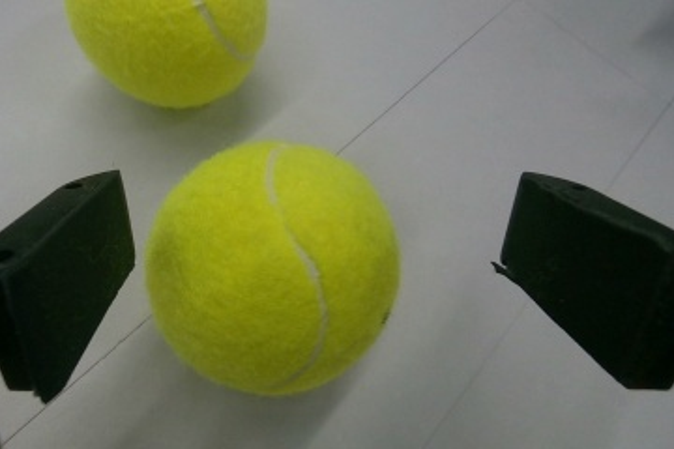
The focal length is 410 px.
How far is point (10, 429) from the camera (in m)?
0.115
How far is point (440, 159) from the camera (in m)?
0.171
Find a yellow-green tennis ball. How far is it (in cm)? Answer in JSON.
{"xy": [171, 49], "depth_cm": 12.0}
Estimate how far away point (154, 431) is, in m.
0.120
